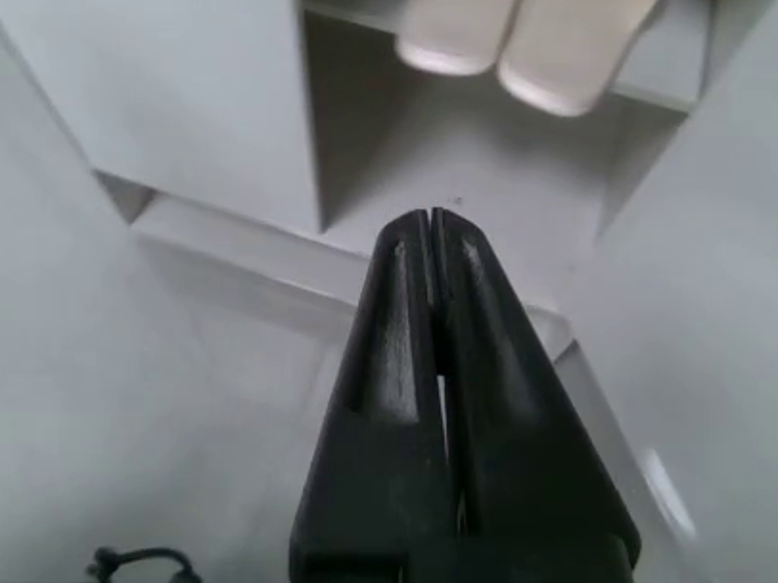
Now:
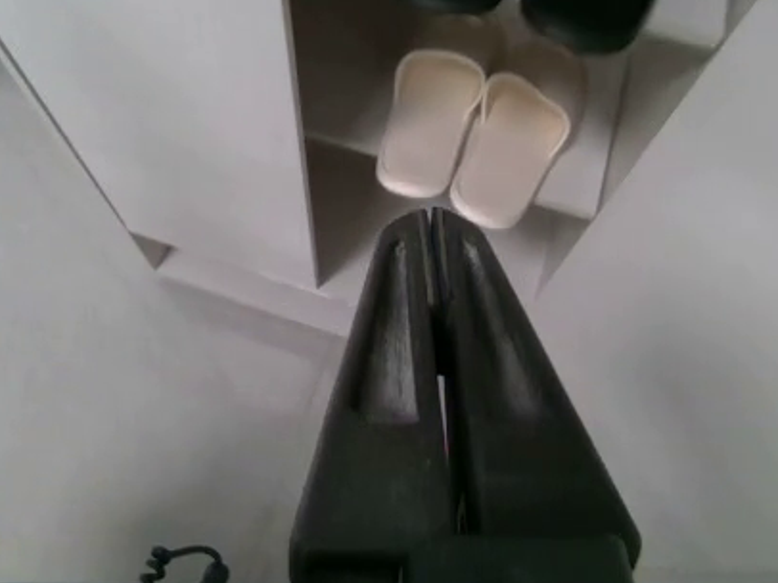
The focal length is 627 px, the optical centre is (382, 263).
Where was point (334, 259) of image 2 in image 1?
[341, 206]
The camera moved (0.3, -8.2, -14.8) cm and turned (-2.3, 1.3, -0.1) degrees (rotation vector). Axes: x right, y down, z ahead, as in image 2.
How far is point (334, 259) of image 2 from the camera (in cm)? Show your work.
In image 1: (341, 206)
Lens distortion: small
Corrected for the turn = (341, 206) rotated by (2.3, -1.3, 0.1) degrees = (327, 180)
Disparity in y = 180 − 259 = -79 px
Pixels from centre = 180 − 263 = -83 px
Depth = (focal length × move down − pixels from centre × move ahead) ÷ disparity = (627 × (-8.2) − (-83) × (-14.8)) ÷ (-79) = (-5141.4 − 1228.4) ÷ (-79) = -6369.8 ÷ (-79) = 80.6 cm
